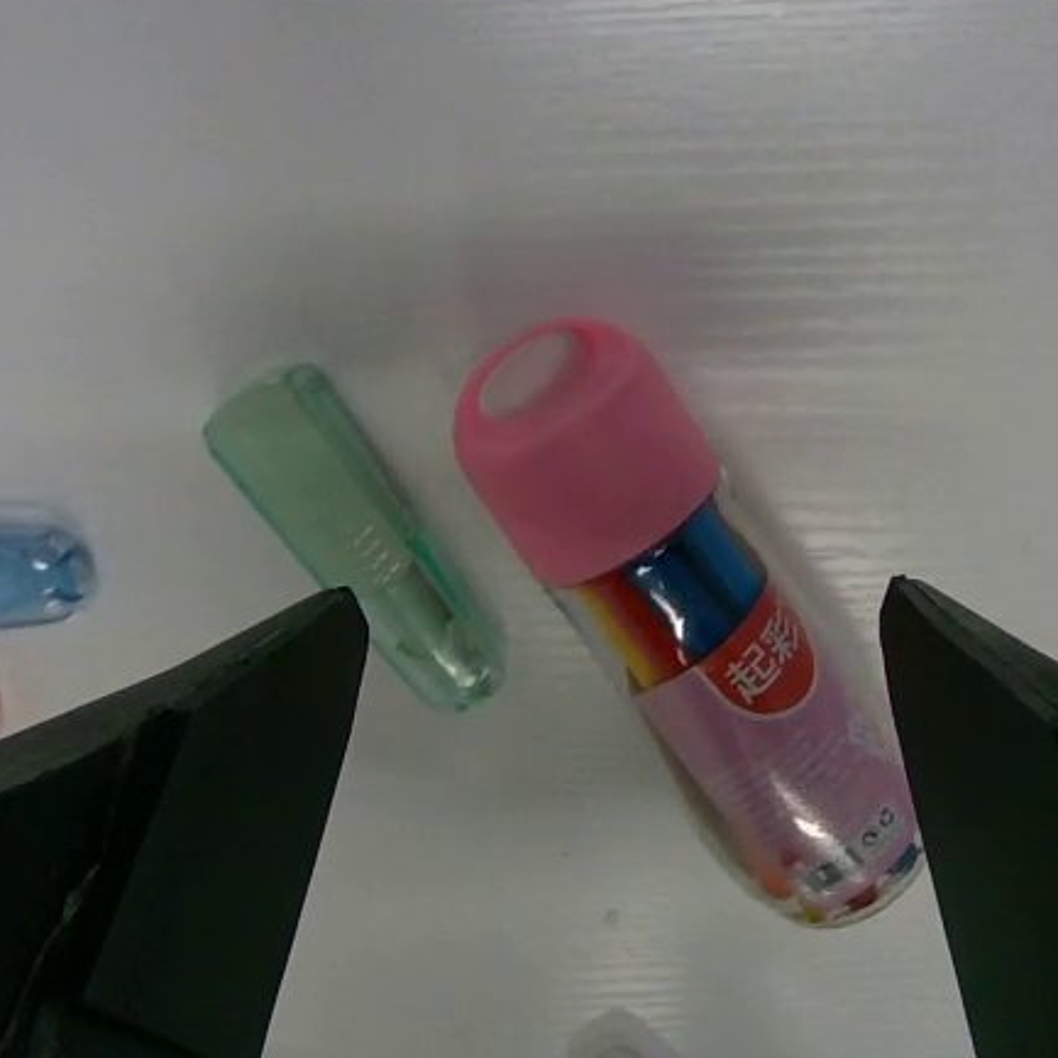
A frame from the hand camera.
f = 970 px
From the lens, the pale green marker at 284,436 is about 19.5 cm away.
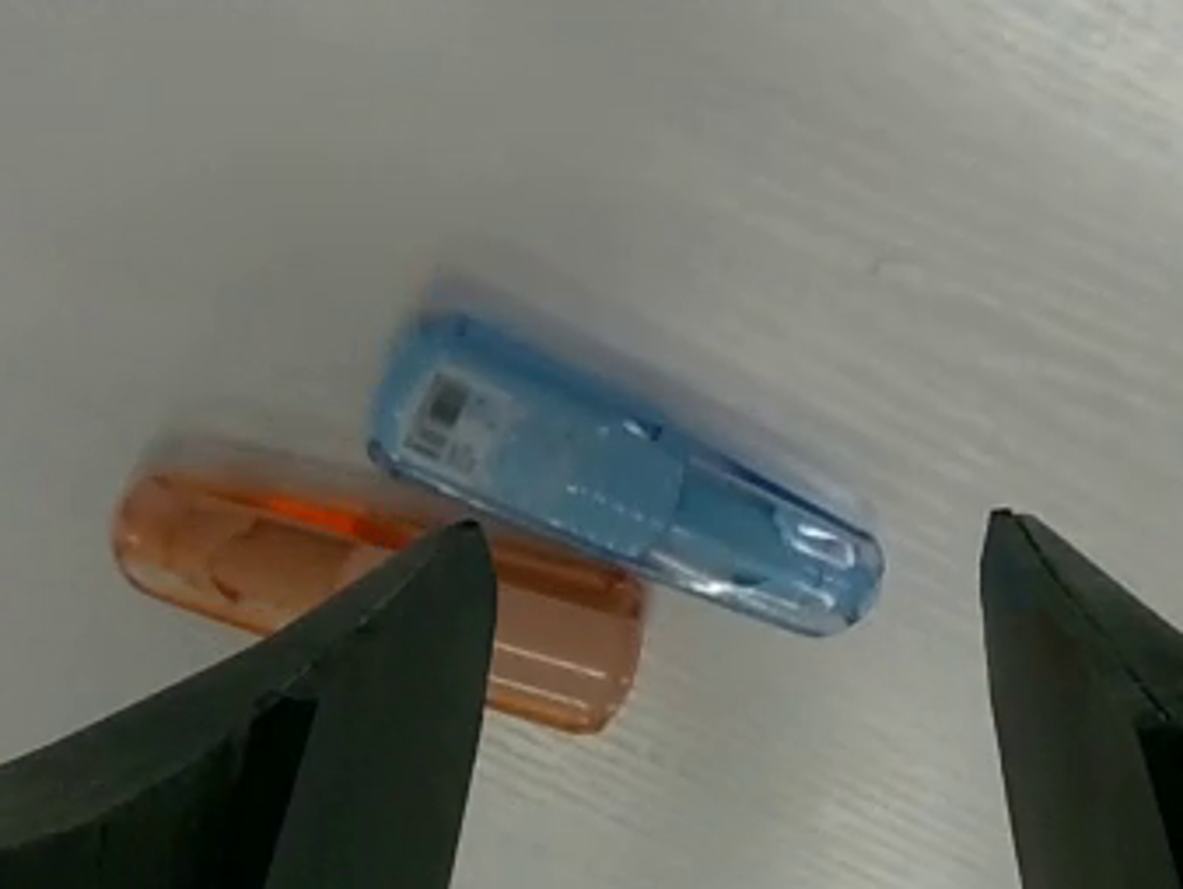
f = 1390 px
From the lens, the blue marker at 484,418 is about 21.5 cm away.
